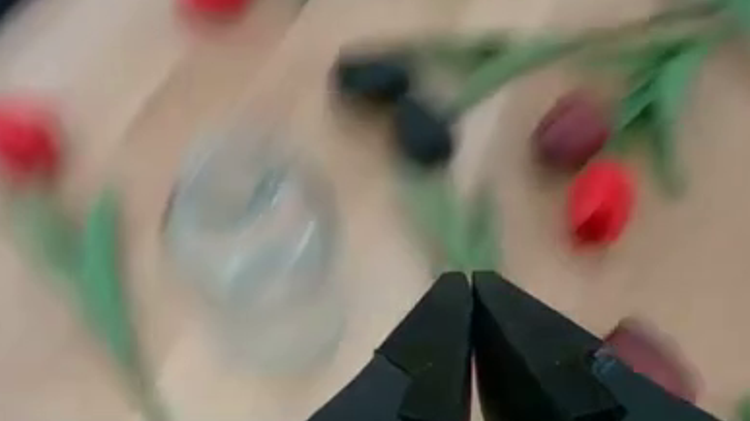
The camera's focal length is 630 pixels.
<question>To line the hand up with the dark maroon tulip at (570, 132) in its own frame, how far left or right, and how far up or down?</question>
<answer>right: 7.6cm; down: 2.5cm</answer>
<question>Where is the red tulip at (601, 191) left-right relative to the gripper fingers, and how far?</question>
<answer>right: 8.6cm</answer>
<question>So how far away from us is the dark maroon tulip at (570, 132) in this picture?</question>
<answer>approx. 33.3cm</answer>
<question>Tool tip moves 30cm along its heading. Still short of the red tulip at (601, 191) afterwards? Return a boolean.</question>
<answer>false</answer>
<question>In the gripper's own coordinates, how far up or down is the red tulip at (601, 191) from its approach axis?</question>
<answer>down: 4.7cm</answer>
